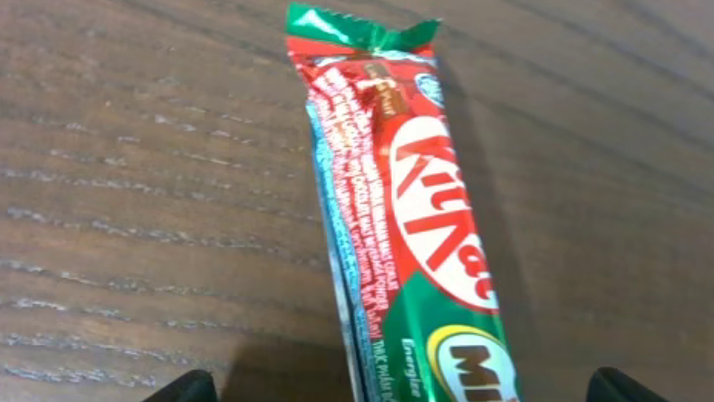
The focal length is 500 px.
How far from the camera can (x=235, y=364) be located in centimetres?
10.7

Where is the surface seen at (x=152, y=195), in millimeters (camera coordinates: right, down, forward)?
(-46, -1, 118)

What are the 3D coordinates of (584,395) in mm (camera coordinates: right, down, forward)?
(54, 46, 111)

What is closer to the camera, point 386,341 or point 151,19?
point 386,341

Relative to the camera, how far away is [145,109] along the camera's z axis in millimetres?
125

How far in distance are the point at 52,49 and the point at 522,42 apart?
0.123 meters

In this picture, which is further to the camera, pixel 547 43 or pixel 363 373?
pixel 547 43

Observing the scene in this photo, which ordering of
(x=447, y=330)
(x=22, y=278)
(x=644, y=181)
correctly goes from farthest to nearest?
(x=644, y=181)
(x=22, y=278)
(x=447, y=330)

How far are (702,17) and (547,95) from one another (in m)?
0.067

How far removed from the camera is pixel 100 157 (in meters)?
0.120

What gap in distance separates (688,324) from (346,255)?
0.092m

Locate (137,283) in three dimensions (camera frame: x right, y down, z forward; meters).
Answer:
(-0.048, 0.018, 0.111)

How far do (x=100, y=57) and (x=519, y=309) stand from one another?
0.120 m

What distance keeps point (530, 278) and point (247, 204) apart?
0.071 metres

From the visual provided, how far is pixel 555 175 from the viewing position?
0.426 ft

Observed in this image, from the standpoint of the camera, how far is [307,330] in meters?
0.111

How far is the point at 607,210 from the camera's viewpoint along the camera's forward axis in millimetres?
128

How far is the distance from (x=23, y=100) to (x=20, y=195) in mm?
24

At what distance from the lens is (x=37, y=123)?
0.398ft

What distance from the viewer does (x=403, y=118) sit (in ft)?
0.333

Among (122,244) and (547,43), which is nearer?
(122,244)

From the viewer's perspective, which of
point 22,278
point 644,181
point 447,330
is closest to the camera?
point 447,330

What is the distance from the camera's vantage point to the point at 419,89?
10.5cm
